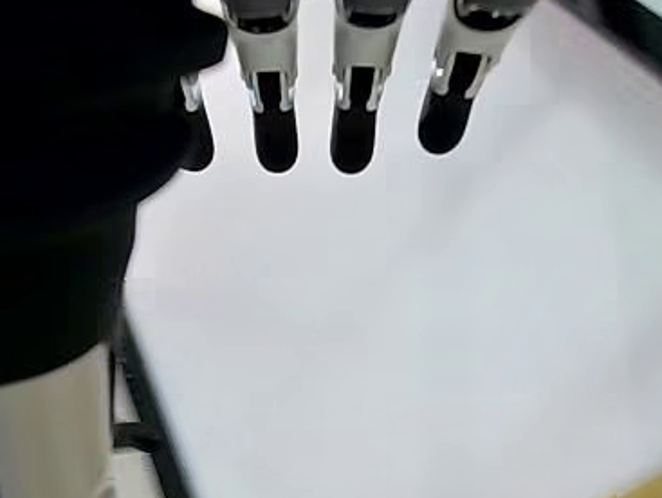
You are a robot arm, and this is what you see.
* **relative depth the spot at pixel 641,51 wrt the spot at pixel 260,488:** -8.2 cm
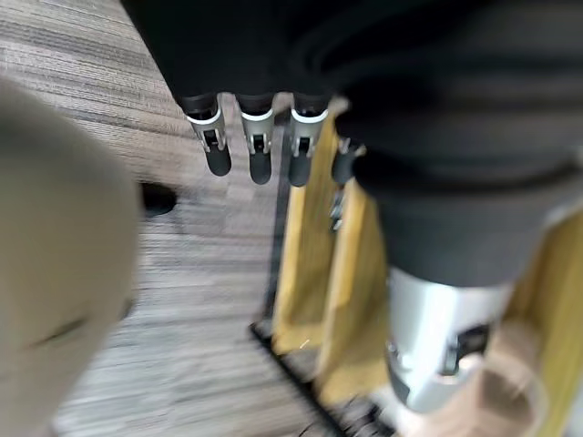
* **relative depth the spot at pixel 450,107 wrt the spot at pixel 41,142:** -4.7 cm
